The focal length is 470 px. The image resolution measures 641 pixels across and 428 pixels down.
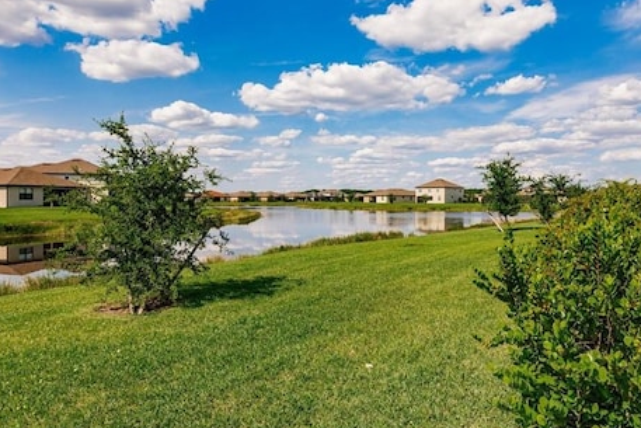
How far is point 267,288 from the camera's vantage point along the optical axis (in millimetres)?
11066

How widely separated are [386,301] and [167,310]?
4188mm

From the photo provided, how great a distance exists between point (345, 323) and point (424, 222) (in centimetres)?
4231

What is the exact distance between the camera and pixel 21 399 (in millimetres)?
5286

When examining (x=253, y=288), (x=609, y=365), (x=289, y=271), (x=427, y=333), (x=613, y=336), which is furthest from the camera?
(x=289, y=271)

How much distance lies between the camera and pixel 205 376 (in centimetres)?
561

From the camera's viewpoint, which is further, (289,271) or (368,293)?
(289,271)

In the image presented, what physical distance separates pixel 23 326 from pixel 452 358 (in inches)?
285

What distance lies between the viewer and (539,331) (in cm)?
251

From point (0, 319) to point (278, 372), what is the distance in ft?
21.1

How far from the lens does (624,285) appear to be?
323 cm

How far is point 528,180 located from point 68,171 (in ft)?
261

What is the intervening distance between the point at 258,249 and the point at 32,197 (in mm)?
49478

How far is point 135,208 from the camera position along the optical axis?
8.85 metres

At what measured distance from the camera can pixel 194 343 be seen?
6985 mm

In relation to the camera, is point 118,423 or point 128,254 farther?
point 128,254

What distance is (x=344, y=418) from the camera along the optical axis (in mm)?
4326

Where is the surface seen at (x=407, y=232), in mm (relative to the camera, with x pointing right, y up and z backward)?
(6552, -1368, -34783)

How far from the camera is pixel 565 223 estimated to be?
23.6ft

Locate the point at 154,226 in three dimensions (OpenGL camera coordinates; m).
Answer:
(-2.99, -0.23, -9.00)

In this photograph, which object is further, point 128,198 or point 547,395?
point 128,198

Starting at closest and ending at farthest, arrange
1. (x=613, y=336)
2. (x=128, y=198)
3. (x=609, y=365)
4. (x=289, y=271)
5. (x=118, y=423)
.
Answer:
(x=609, y=365), (x=613, y=336), (x=118, y=423), (x=128, y=198), (x=289, y=271)

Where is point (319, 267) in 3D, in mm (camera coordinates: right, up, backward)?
(-5, -1616, -14400)
